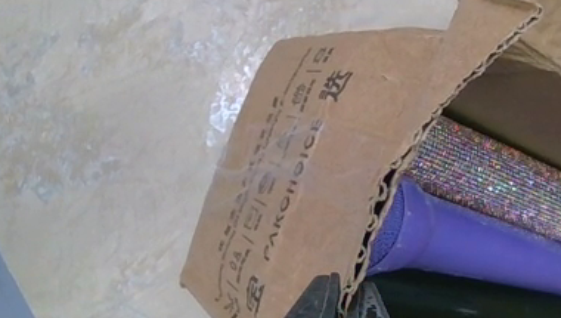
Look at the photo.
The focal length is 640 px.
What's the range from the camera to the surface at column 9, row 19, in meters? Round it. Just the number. 0.51
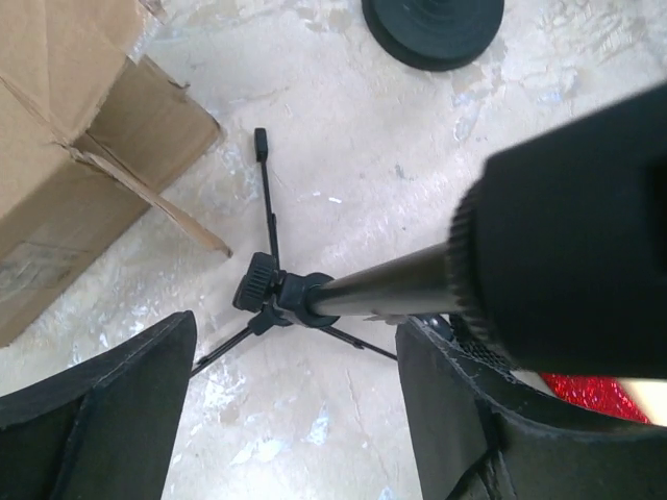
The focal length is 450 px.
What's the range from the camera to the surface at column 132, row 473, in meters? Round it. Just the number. 0.09
